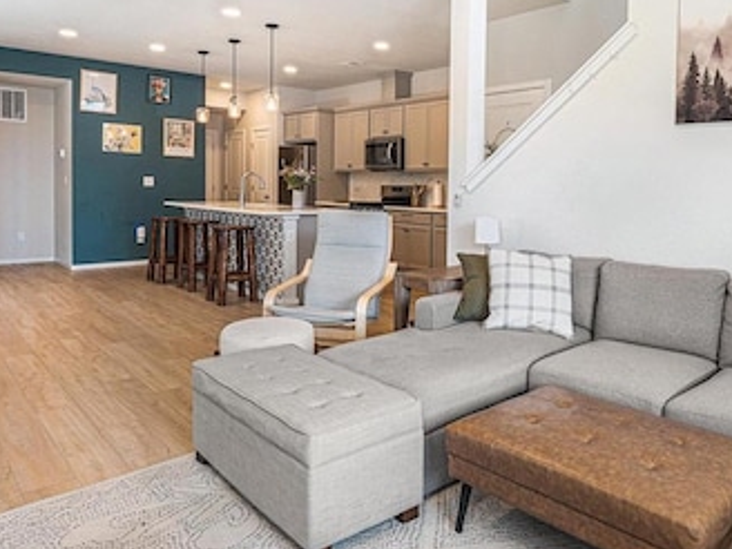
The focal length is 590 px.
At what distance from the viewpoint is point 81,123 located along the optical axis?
8.17m

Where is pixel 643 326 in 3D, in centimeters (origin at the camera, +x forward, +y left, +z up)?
(270, -135, -25)

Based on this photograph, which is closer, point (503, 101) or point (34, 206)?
point (503, 101)

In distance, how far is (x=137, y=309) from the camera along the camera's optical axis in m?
5.92

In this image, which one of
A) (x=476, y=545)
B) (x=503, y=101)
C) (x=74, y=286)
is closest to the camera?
(x=476, y=545)

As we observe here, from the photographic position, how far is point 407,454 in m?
2.08

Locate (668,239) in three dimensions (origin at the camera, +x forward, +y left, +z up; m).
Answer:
(2.97, -1.64, 0.19)

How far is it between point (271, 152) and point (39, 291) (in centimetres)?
403

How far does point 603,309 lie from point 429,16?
3.62 metres

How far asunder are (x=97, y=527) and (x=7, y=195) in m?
7.95

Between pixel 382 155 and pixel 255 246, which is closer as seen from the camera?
pixel 255 246

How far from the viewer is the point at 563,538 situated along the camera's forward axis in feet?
6.57

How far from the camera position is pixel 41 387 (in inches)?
148

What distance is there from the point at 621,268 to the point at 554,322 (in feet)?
1.46

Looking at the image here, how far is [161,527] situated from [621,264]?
2307 millimetres

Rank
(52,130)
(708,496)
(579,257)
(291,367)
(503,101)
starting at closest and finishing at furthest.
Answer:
(708,496), (291,367), (579,257), (503,101), (52,130)

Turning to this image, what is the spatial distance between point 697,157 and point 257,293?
4.61 meters

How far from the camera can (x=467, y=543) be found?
202 cm

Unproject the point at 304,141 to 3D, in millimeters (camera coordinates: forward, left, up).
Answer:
(9123, 858, 2046)

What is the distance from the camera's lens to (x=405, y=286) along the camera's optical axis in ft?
11.7

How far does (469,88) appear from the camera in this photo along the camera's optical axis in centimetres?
405

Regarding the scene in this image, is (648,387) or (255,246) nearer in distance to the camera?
(648,387)

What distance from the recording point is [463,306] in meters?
3.14
